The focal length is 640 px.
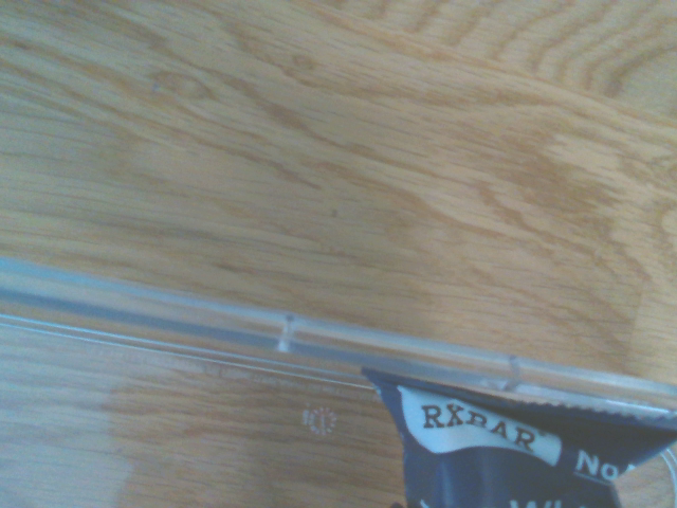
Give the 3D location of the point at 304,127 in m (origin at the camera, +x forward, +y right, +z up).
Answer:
(0.184, -0.010, 0.035)

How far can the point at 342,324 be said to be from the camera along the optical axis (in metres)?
0.185

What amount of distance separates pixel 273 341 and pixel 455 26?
0.107m

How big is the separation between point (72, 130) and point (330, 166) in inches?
2.79

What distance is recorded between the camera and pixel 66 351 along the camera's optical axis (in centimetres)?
17.4

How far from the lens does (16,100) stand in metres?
0.173

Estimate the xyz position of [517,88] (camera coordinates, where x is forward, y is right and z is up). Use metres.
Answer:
(0.194, 0.054, 0.048)

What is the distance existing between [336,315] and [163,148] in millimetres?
68

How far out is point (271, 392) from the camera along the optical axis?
0.597 ft

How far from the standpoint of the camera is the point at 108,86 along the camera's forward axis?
17.7 cm

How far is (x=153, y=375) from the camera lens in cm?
17.7

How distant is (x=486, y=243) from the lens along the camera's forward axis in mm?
192

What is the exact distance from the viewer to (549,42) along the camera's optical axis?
196 mm

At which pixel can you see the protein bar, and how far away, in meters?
[509,443], 0.119 meters

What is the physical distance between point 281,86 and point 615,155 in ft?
0.340

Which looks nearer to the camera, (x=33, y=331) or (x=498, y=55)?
(x=33, y=331)
